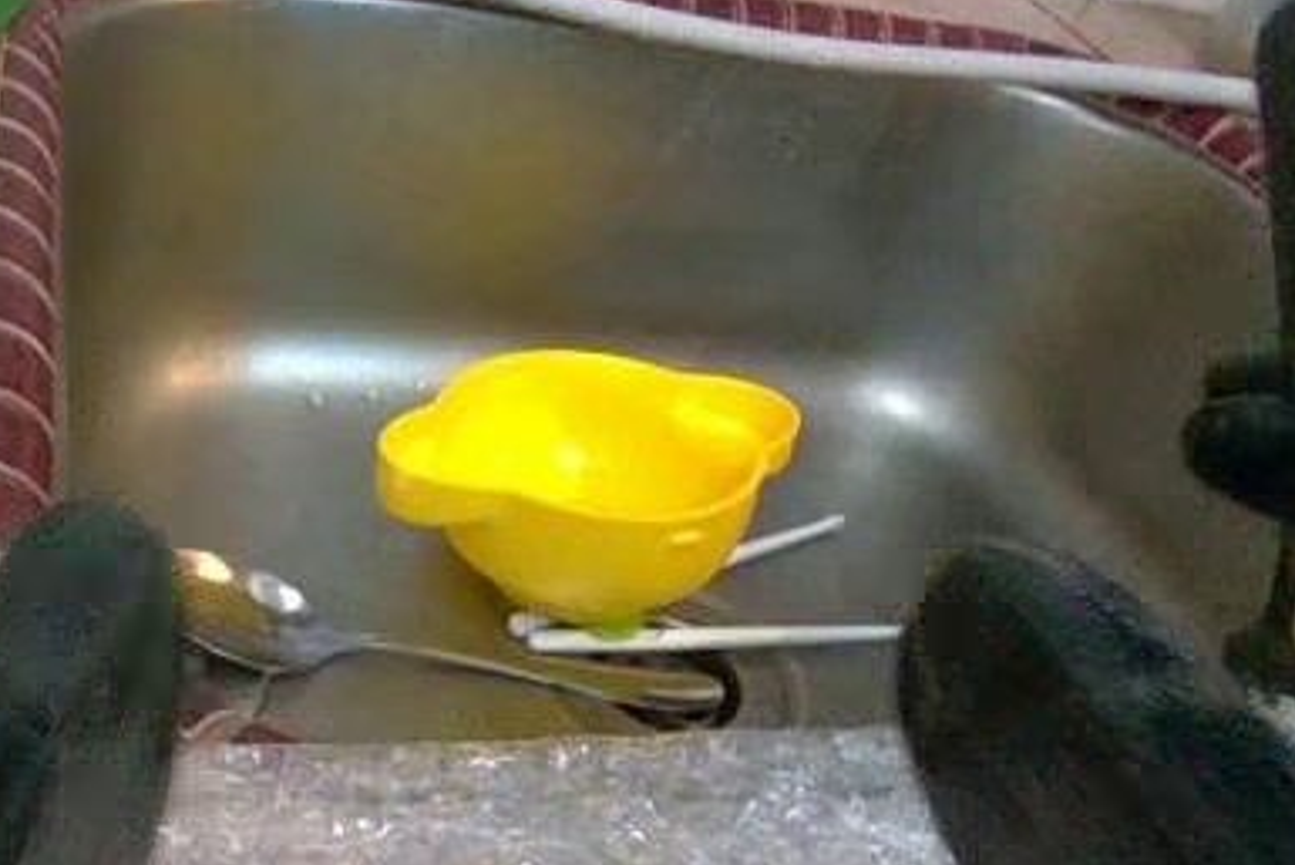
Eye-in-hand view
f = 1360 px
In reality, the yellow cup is 11.6 centimetres wide.
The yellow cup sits 44.8 centimetres from the camera.
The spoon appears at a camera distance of 40.6 centimetres.
